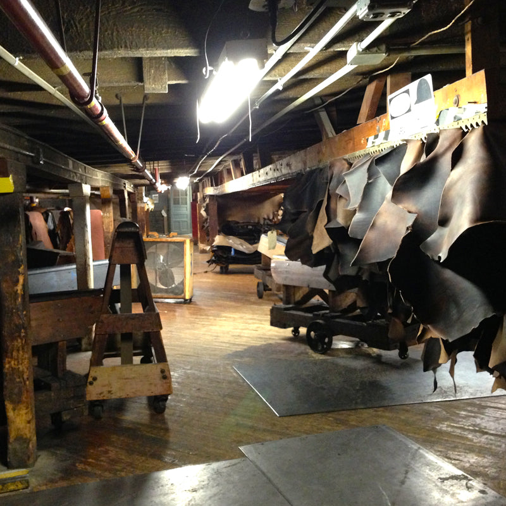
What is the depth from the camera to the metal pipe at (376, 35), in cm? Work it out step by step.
Edge pixels: (359, 48), (393, 17)
Actual span across the view ≈ 25.4 cm
Span in pixels = √((393 - 359)² + (48 - 17)²) = 46 px
Focal length ≈ 500 px
Distance = focal length · actual span / span in pixels = 500 · 25.4 / 46 = 276.1 cm
